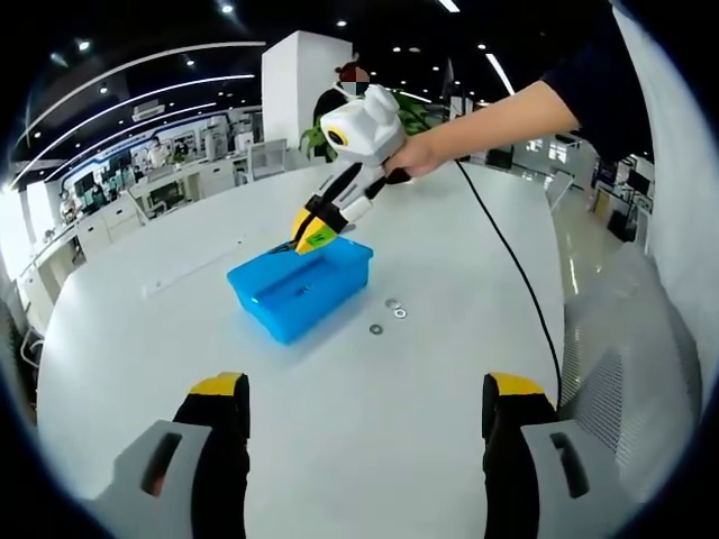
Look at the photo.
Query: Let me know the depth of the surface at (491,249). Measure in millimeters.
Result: About 434 millimeters
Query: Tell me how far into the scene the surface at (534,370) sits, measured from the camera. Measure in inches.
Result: About 8 inches
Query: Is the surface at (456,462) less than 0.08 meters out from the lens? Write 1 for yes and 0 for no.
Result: 0
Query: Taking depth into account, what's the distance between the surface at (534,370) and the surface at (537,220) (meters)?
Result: About 0.61 meters
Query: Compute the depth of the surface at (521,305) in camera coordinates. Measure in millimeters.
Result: About 295 millimeters
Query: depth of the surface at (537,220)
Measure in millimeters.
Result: About 605 millimeters
